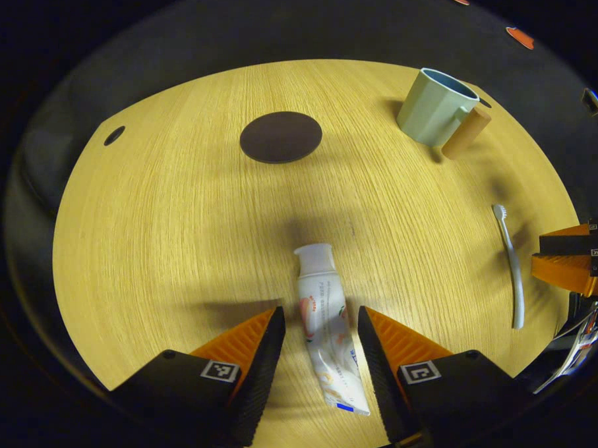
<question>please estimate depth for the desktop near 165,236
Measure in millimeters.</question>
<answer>200 mm.</answer>
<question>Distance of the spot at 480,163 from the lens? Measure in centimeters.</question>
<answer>21.8 cm.</answer>
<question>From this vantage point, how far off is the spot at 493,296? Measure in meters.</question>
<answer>0.151 m.</answer>
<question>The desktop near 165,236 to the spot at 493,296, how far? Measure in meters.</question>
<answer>0.383 m.</answer>
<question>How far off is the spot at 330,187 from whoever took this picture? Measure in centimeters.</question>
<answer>20.6 cm.</answer>
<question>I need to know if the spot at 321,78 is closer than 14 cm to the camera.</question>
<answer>No.</answer>
